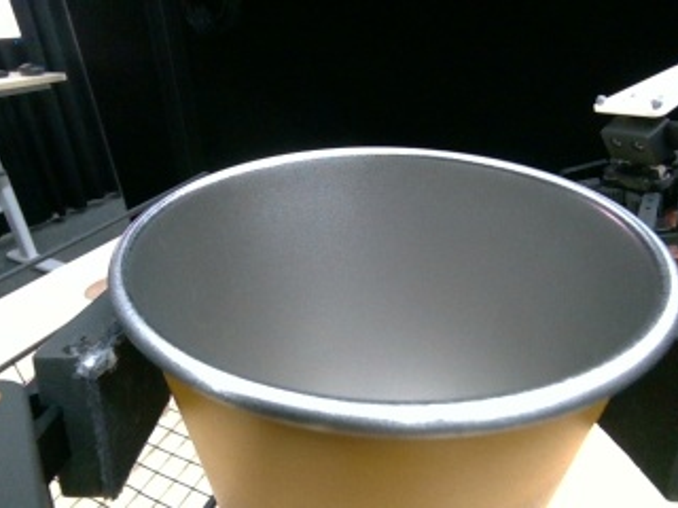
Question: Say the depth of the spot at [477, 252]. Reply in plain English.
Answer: From the lens, the spot at [477, 252] is about 9.6 cm away.

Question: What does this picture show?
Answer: It shows a close-up of a tan, open-topped container with a metallic rim, with black gripper parts beside it and a dark backdrop behind.

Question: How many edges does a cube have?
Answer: Twelve edges

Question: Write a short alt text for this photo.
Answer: A round container with a shiny silver rim and a grey interior, seen up close against a dark background.

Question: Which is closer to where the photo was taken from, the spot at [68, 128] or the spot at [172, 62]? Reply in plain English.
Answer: In the depth comparison of the spot at [68, 128] and the spot at [172, 62], the closer one is the spot at [172, 62].

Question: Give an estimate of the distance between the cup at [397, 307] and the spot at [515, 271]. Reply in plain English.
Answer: In the real scene, the cup at [397, 307] and the spot at [515, 271] are separated by 3.3 cm, point to point.

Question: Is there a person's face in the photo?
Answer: No, there isn't one.

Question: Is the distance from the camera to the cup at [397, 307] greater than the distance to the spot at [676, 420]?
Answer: yep

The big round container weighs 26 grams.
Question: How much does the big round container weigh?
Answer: The container weighs 26 grams.

